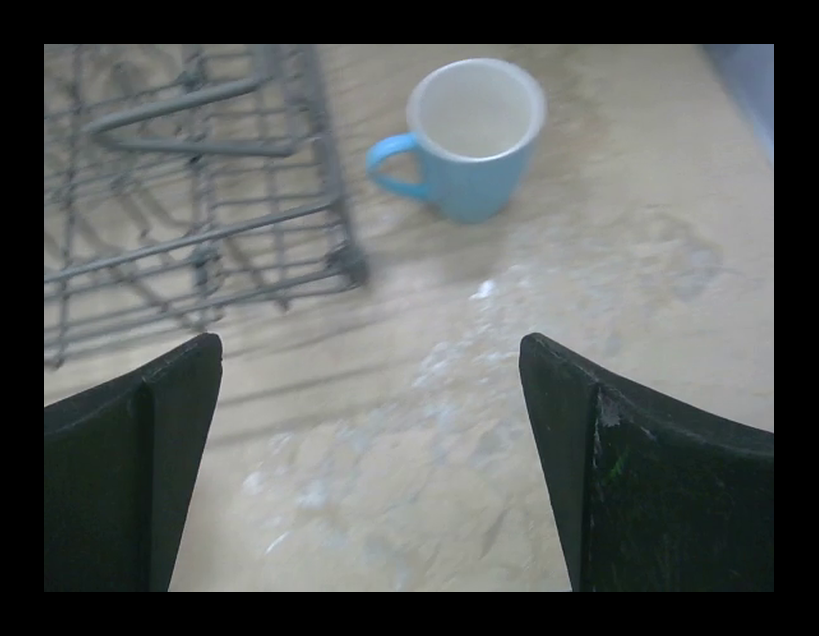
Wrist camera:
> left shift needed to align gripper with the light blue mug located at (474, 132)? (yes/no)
No.
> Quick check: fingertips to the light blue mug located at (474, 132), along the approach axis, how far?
Approx. 26 centimeters.
